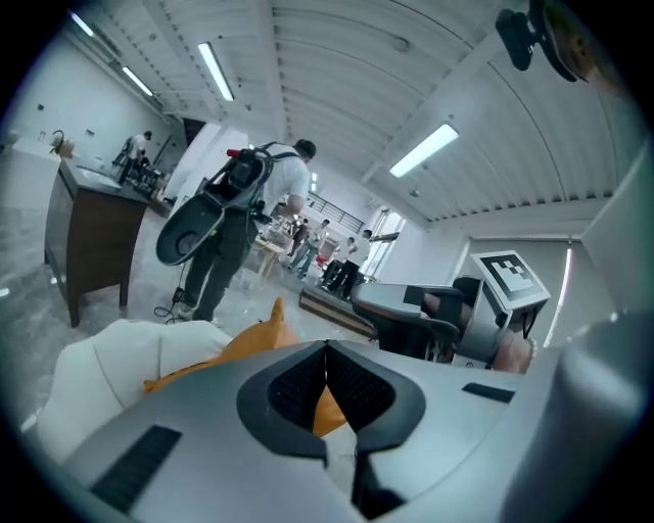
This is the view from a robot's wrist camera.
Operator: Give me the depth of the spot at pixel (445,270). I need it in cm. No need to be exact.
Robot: The spot at pixel (445,270) sits about 237 centimeters away.
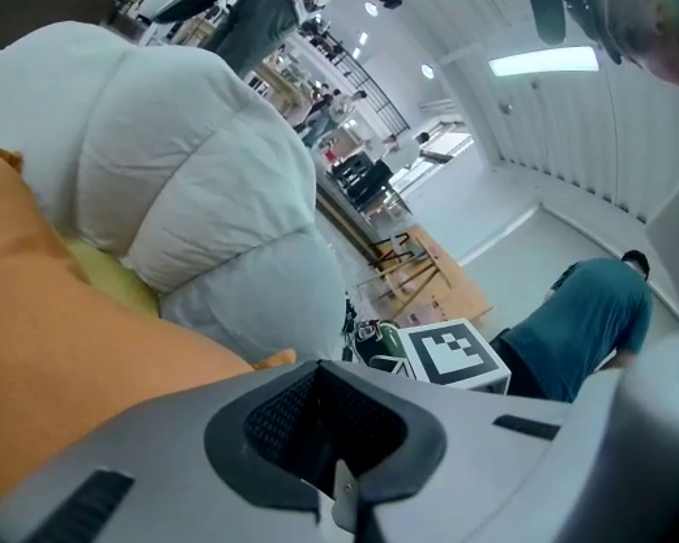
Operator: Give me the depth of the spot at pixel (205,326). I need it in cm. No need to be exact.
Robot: The spot at pixel (205,326) sits about 25 centimeters away.
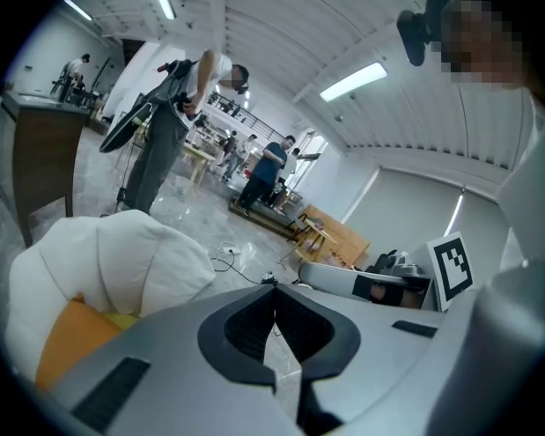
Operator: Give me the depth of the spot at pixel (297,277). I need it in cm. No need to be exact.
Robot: The spot at pixel (297,277) sits about 180 centimeters away.
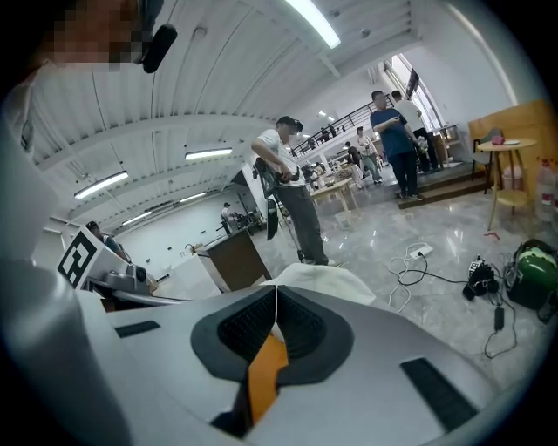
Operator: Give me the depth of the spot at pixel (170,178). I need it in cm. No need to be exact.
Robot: The spot at pixel (170,178) sits about 316 centimeters away.
